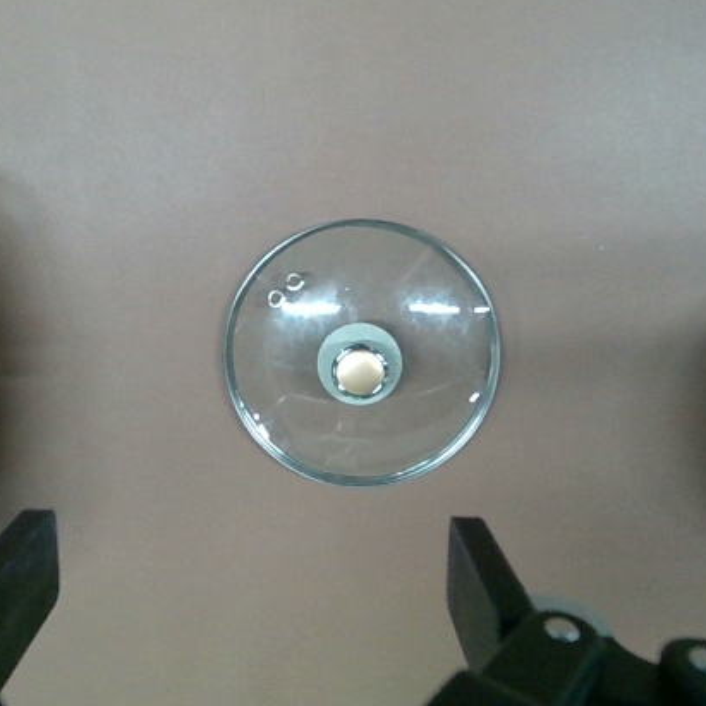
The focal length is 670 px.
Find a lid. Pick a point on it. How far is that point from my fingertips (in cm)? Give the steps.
Where the fingertips would meet: pixel (253, 552), depth ≈ 16.4 cm
Lid: pixel (365, 332), depth ≈ 55.1 cm
Forward = object depth - fingertip depth = 55.1 - 16.4 = 38.7 cm
Right of the fingertips ≈ 6.8 cm
Down from the fingertips ≈ -3.6 cm
Straight-line distance = sqrt(forward^2 + right^2 + down^2) = sqrt(38.7^2 + 6.8^2 + (-3.6)^2) = 39.5 cm
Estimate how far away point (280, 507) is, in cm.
61.3
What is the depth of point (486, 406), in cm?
58.5
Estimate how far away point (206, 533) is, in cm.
62.0
